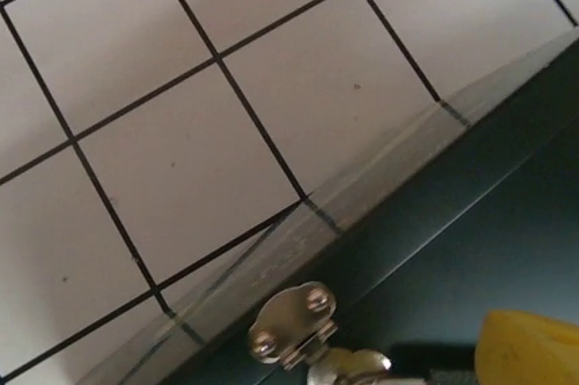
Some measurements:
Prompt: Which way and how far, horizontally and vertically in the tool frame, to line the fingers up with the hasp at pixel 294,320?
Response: 1.5 centimetres right, 2.2 centimetres down

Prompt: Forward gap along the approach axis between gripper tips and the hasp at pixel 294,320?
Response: About 2.5 centimetres

